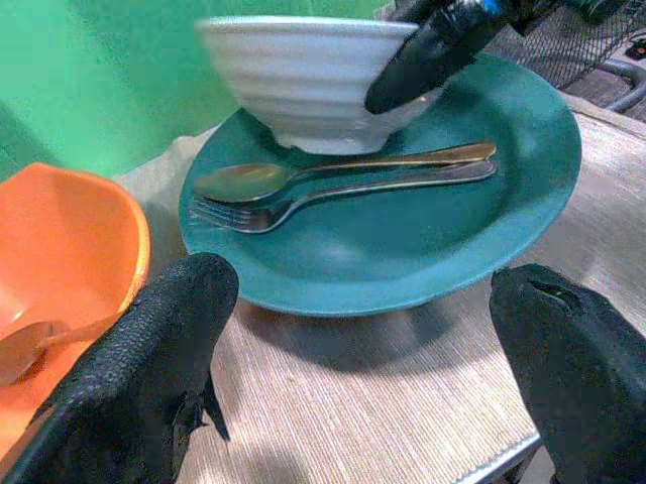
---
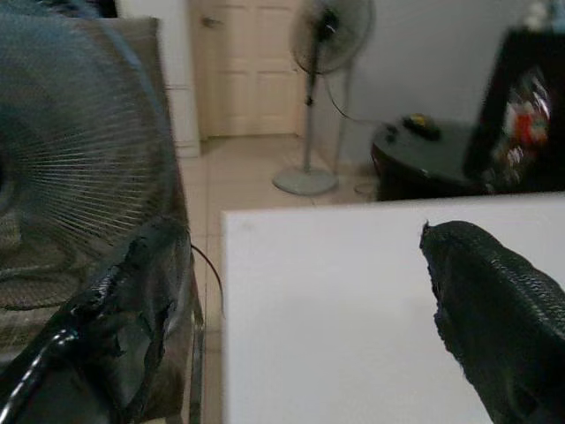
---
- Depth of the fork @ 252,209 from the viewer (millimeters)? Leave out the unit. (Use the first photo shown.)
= 243
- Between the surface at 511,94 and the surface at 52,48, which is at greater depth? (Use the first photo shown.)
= surface at 52,48
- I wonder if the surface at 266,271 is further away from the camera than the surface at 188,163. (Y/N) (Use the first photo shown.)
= N.
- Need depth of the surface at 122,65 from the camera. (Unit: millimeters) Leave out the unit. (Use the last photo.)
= 426
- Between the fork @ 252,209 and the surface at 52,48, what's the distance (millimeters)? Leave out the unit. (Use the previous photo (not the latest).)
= 191
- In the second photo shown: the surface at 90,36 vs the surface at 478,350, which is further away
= surface at 90,36
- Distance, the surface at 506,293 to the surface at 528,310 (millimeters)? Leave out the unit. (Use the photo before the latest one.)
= 9
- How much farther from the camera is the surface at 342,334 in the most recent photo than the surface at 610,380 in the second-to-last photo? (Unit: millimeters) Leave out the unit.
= 200
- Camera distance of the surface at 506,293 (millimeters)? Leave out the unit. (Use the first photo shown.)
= 94
